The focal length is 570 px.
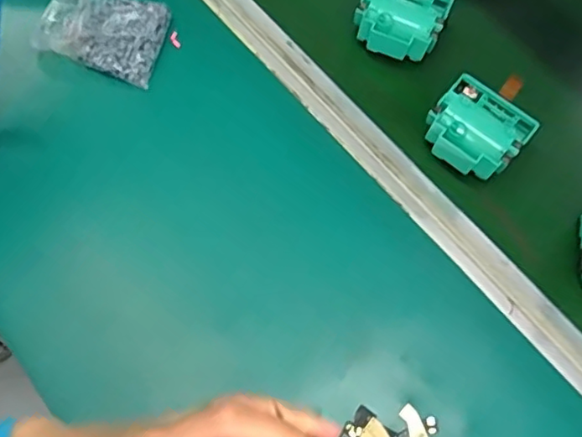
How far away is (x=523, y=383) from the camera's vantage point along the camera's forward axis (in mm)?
415

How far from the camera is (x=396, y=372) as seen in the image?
1.342 feet

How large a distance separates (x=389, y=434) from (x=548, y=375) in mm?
127

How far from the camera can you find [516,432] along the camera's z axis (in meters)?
0.401

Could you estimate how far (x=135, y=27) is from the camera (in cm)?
48.2

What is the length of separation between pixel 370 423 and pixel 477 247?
16.4cm

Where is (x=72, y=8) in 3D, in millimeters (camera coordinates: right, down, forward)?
(-189, -180, 496)

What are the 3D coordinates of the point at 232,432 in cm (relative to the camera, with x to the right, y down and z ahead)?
(-2.6, 9.4, 24.5)

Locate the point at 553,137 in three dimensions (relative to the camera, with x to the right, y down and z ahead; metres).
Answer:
(0.227, -0.069, 0.517)

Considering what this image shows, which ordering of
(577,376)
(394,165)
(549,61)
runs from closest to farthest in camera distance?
1. (577,376)
2. (394,165)
3. (549,61)

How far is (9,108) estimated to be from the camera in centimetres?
46.3

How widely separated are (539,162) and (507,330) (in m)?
0.158

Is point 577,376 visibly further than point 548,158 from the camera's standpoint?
No

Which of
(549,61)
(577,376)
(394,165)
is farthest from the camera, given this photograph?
(549,61)

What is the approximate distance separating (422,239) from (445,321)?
67 millimetres

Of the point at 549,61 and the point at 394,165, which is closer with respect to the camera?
the point at 394,165

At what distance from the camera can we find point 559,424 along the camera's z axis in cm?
40.6

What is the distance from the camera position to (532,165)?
50.2 cm

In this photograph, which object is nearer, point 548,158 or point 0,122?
point 0,122

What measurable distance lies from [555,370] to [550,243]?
0.359 ft

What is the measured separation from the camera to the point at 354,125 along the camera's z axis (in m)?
0.492

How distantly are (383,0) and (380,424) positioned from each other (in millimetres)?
352

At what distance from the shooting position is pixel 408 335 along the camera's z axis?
0.419 metres
